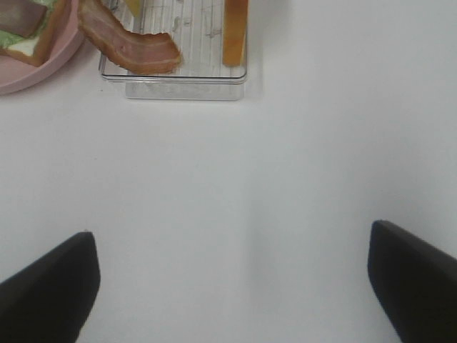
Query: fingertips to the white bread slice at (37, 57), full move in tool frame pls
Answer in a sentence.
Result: Relative to the gripper's fingertips, the white bread slice at (37, 57) is positioned 0.185 m left, 0.038 m up and 0.275 m forward.
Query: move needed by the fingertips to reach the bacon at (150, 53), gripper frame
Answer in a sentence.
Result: The arm brings its fingertips to the bacon at (150, 53) by translating the gripper 0.074 m left, 0.042 m up and 0.279 m forward.
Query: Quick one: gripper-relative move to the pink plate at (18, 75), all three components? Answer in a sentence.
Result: To touch the pink plate at (18, 75), the robot must shift its gripper 0.207 m left, 0.021 m up and 0.274 m forward.
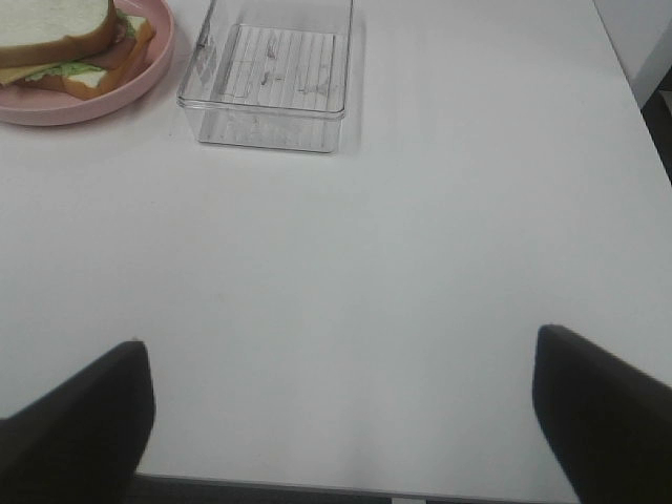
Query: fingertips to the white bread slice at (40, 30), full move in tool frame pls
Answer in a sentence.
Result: Relative to the gripper's fingertips, the white bread slice at (40, 30) is positioned 0.237 m left, 0.072 m up and 0.374 m forward.
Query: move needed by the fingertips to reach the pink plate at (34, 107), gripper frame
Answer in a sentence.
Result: The arm brings its fingertips to the pink plate at (34, 107) by translating the gripper 0.249 m left, 0.011 m up and 0.363 m forward.
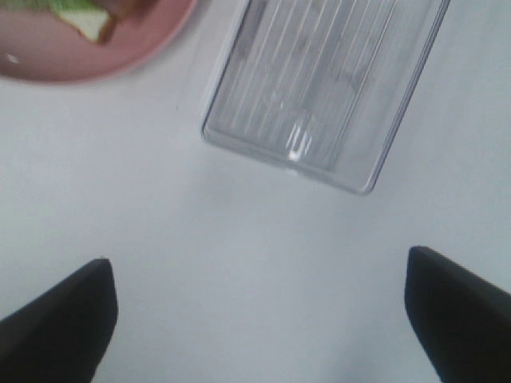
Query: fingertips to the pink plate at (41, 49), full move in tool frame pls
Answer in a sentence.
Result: Relative to the gripper's fingertips, the pink plate at (41, 49) is positioned 0.141 m left, 0.055 m up and 0.188 m forward.
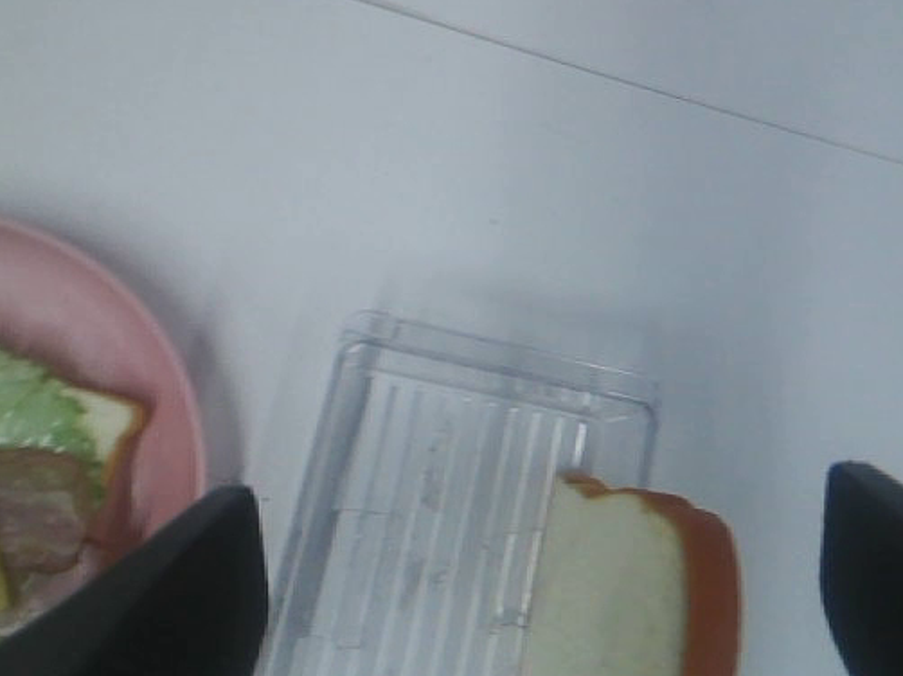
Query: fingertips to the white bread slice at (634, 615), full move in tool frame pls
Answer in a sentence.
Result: Relative to the gripper's fingertips, the white bread slice at (634, 615) is positioned 0.036 m right, 0.131 m down and 0.141 m forward.
